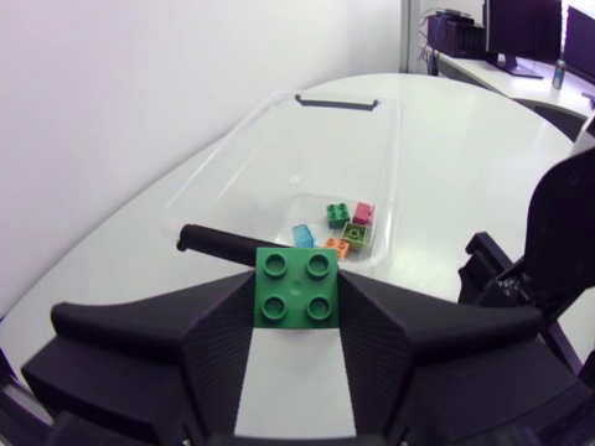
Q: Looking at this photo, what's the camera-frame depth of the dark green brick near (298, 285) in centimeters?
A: approx. 10.1 cm
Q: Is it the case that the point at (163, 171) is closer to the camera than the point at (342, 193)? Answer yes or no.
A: no
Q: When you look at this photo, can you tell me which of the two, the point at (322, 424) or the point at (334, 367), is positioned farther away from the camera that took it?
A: the point at (334, 367)
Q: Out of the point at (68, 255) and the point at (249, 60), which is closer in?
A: the point at (68, 255)
